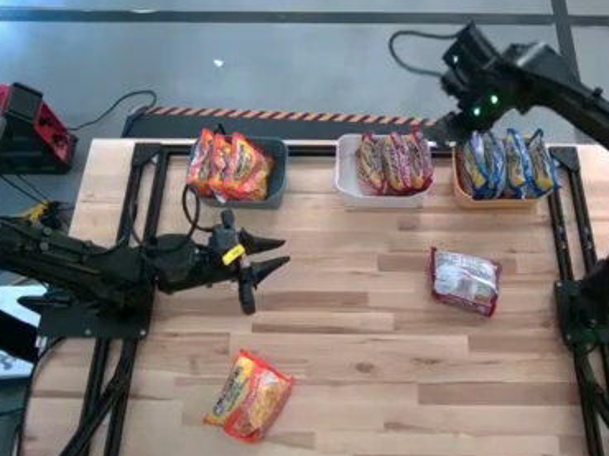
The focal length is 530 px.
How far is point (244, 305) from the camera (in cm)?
83.2
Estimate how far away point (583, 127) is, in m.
0.706
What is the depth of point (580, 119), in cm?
70.1
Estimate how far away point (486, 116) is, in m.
0.835
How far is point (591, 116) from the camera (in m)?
0.683
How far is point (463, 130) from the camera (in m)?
0.884
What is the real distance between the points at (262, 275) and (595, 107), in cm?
56.7
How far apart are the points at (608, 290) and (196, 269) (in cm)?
68.9
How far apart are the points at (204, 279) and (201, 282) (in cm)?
0.9
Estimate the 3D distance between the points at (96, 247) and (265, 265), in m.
0.262
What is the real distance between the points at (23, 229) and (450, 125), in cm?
65.8
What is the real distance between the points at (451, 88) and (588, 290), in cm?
42.8
